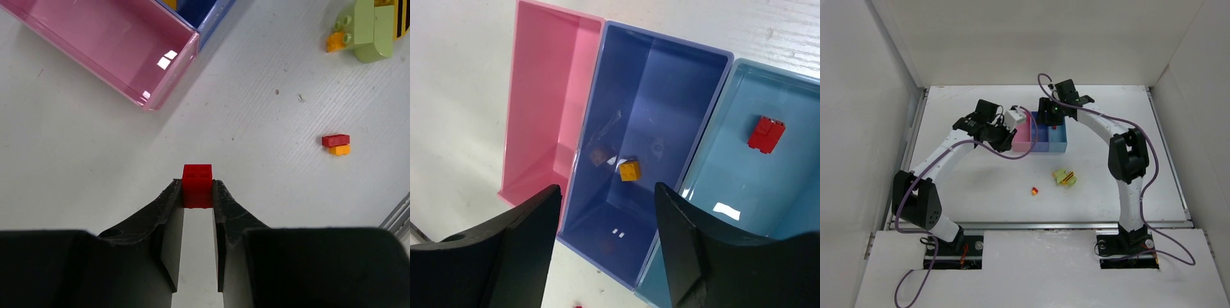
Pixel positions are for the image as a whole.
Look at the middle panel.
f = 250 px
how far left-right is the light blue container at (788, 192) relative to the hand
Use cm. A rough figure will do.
Right 13 centimetres.
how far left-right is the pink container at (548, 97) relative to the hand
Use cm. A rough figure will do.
Left 6 centimetres.
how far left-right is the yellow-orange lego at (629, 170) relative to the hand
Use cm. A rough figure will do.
Right 2 centimetres.
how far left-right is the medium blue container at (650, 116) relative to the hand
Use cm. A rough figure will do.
Right 4 centimetres.
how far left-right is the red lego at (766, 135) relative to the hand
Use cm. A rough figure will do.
Right 10 centimetres.
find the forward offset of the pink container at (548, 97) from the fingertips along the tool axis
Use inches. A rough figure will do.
Roughly 4 inches.
